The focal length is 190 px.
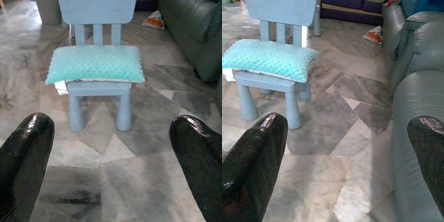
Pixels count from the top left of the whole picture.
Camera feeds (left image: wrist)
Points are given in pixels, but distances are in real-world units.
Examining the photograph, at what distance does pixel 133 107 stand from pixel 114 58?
37.6 cm

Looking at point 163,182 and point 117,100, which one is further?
point 117,100

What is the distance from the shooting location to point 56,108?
1077 mm

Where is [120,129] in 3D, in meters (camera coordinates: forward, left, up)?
(0.977, -0.050, -0.097)

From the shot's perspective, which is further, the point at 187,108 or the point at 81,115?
the point at 187,108

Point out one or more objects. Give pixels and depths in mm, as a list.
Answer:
- pillow [96,63]: 781 mm

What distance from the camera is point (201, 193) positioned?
0.253 feet

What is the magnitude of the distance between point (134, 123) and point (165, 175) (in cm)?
30.3

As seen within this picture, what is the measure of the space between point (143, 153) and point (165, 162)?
0.10 metres

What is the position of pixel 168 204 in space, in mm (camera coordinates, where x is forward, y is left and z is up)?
(746, -225, -366)

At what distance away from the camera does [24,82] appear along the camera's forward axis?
1225 millimetres

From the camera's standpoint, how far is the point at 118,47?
2.865 ft

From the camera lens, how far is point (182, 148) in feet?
0.30

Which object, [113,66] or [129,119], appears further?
[129,119]

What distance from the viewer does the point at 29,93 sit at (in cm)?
115.3

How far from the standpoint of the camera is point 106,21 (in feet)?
2.81

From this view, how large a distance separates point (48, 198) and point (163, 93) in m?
0.87

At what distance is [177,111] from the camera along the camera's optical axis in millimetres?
1088
